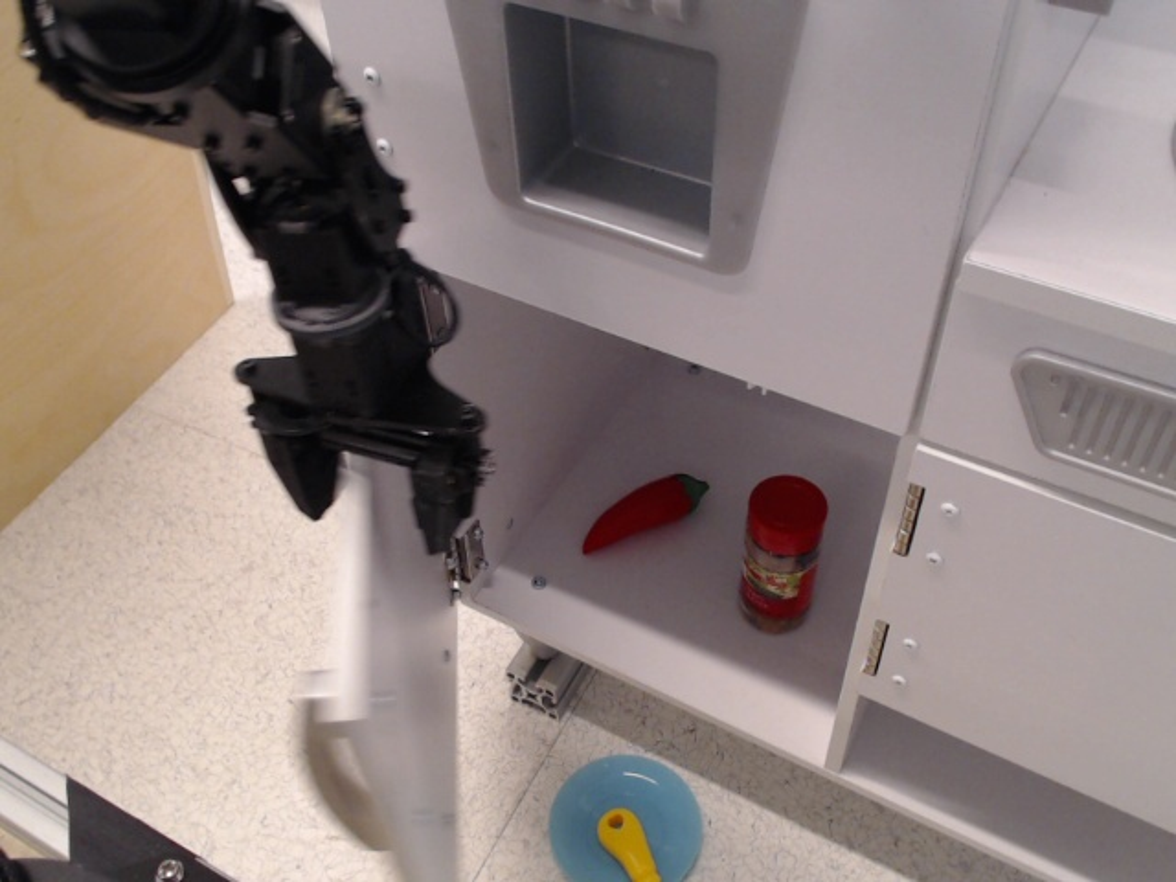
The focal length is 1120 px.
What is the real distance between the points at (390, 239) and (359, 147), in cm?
4.1
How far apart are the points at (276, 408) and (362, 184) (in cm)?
11.7
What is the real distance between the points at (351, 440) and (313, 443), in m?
0.028
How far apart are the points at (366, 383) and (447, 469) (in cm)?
4.3
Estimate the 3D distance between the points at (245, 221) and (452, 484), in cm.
11.8
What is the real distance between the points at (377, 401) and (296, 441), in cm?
4.8
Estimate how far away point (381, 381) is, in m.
0.399
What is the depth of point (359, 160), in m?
0.340
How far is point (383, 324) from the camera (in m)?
0.391
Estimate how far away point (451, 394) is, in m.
0.408
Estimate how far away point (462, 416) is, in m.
0.399
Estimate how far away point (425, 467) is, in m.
0.404
